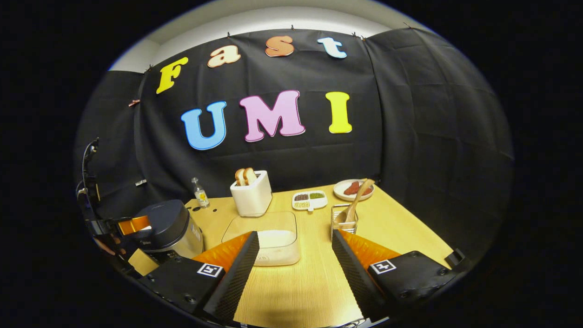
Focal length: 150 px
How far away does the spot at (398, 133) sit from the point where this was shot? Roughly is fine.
84 centimetres
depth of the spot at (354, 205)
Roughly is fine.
38 centimetres
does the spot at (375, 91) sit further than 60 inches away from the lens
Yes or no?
No
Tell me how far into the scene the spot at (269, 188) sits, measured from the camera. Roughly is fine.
74 centimetres
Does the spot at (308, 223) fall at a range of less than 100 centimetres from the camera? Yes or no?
Yes
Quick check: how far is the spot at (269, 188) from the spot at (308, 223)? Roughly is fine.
31 centimetres
